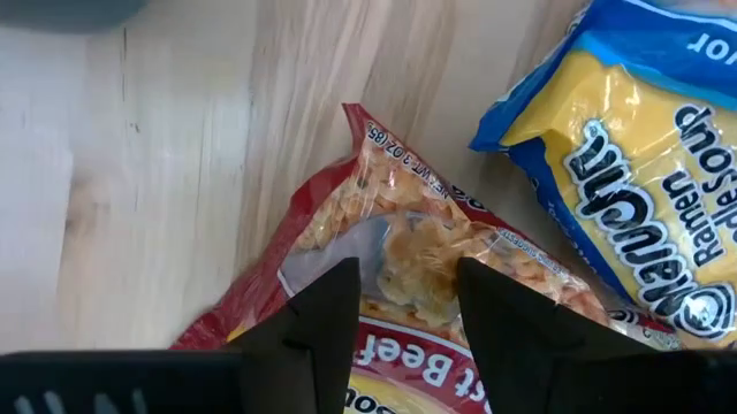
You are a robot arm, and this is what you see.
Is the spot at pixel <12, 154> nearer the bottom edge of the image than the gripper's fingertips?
No.
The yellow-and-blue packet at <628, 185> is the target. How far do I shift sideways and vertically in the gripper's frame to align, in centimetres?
Move the gripper 6.6 cm right and 2.5 cm up.
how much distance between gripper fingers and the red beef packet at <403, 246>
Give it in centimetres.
0.9 cm.
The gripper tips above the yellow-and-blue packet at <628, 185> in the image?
No.
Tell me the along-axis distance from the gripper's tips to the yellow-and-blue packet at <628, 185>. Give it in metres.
Still 0.009 m.
